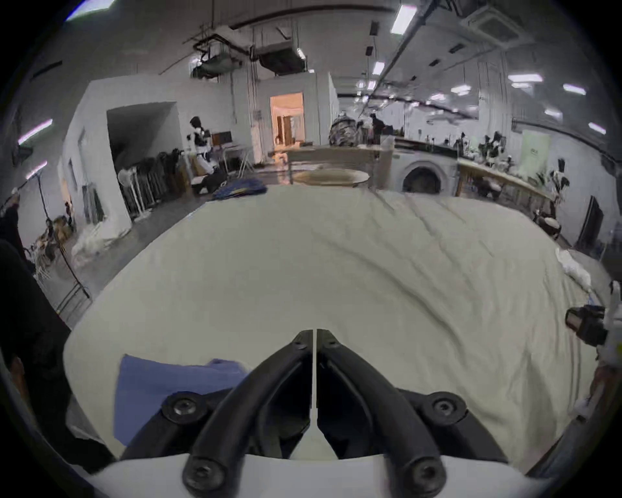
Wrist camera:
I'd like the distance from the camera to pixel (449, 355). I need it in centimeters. Looks like 20.8 cm.
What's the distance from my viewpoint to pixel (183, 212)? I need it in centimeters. Around 251.3 cm.
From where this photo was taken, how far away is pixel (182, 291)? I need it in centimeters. I'd say 32.8 cm.
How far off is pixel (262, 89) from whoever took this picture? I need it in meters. 4.493 m, roughly.
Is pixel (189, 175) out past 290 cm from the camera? yes
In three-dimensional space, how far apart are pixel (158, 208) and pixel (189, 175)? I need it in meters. Looks like 1.281 m.
